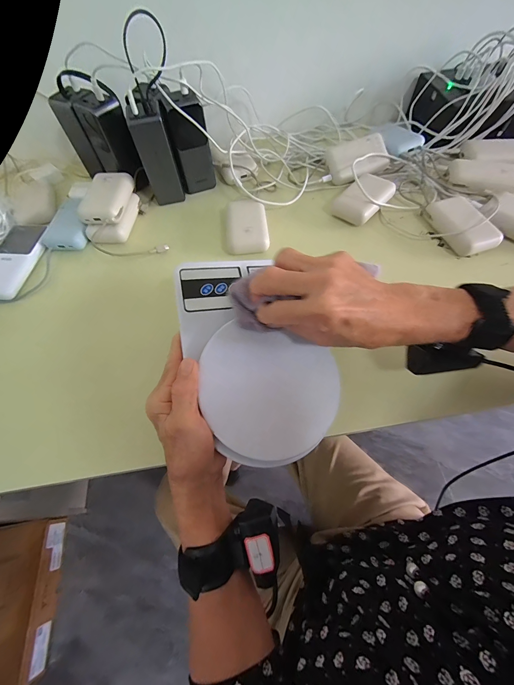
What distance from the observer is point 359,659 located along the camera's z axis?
7.35 inches

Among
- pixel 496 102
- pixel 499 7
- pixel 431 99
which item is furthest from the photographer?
pixel 431 99

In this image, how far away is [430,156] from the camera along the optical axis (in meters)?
0.488

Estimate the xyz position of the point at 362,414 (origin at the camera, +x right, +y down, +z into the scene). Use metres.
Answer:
(0.116, 0.080, 0.309)

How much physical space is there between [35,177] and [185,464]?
613 millimetres

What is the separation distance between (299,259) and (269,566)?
0.915 feet

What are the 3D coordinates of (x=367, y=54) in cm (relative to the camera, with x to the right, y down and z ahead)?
(20.3, -53.2, 51.7)

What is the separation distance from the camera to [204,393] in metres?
0.256

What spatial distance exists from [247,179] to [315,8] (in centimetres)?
29.6

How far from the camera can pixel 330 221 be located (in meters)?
0.457

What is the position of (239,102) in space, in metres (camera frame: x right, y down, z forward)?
(-0.033, -0.452, 0.528)

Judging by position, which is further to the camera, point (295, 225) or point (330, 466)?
point (330, 466)

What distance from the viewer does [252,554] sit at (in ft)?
0.844

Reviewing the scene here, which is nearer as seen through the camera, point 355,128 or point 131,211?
point 131,211

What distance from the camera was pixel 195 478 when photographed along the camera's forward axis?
0.244 m

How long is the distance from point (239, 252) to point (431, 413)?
0.326 meters

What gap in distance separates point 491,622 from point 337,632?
0.348 ft

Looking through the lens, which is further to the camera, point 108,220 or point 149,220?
point 149,220

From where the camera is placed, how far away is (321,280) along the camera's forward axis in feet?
0.724

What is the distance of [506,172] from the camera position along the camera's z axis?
45.8 centimetres

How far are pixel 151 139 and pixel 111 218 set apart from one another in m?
0.128

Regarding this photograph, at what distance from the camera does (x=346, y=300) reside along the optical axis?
0.719ft

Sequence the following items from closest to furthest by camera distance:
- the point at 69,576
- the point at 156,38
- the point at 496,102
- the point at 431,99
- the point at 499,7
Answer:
the point at 499,7 → the point at 496,102 → the point at 431,99 → the point at 156,38 → the point at 69,576
